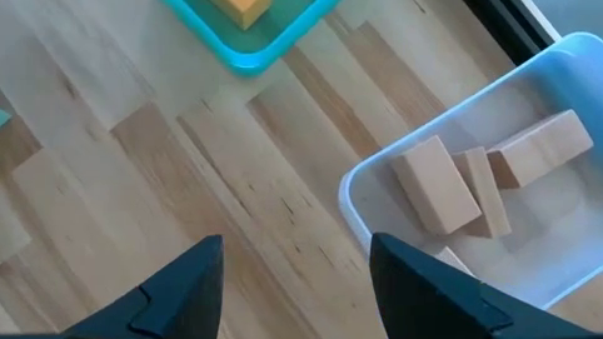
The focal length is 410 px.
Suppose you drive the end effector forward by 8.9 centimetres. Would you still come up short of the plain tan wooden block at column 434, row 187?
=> Yes
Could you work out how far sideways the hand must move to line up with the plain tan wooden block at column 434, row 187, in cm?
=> Roughly 10 centimetres to the right for the plain tan wooden block at column 434, row 187.
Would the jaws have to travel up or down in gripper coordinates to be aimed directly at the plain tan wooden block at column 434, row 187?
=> For pointing at the plain tan wooden block at column 434, row 187, the required vertical shift in the gripper frame is down.
